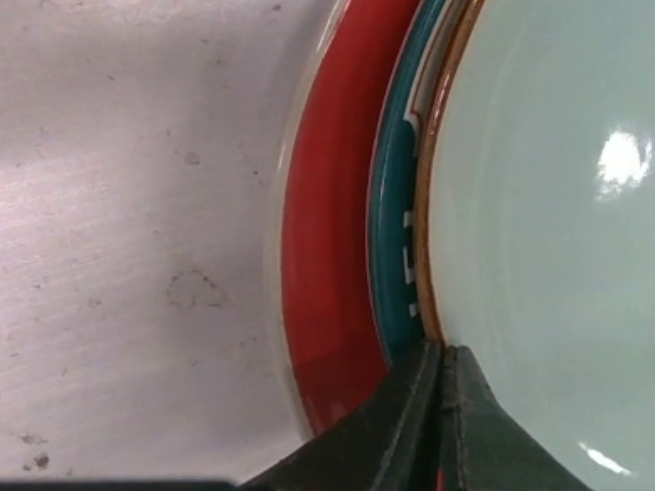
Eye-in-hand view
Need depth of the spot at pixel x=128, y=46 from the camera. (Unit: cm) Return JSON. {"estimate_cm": 15.2}
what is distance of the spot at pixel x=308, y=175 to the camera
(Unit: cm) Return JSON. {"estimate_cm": 13.9}
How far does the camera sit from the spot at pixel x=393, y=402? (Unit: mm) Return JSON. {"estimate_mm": 106}
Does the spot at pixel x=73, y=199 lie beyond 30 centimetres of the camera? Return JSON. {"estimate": false}
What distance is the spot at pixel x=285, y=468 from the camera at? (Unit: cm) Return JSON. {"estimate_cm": 8.5}
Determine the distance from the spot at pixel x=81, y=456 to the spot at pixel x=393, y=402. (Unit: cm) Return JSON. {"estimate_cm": 9.3}
